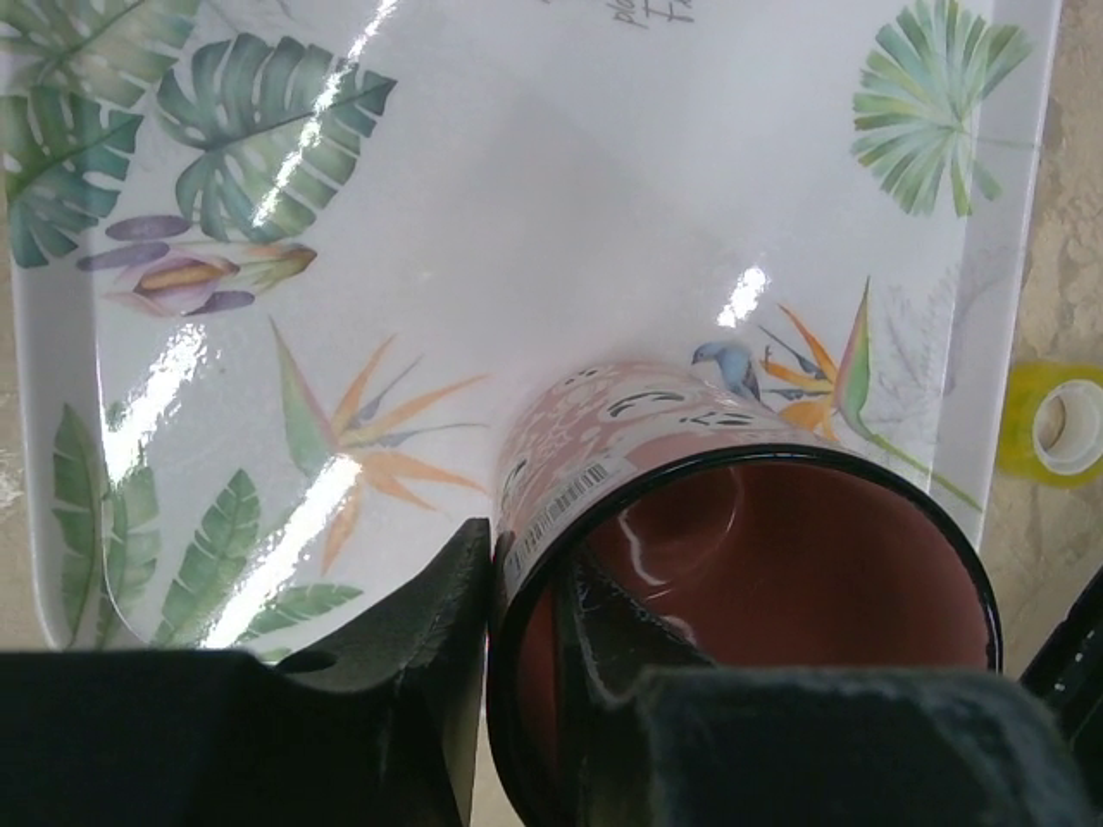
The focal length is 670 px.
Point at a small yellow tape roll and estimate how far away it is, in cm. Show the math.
Location: (1052, 429)
Edge pixels: (1047, 484), (1058, 364)
Apparent size = √((1058 − 1047)² + (484 − 364)²) = 121 px
True size ≈ 4.5 cm
Distance = focal length × true size ÷ apparent size = 670 × 4.5 ÷ 121 = 24.9 cm
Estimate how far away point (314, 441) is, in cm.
20.7
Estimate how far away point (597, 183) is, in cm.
21.0
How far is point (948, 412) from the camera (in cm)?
24.7
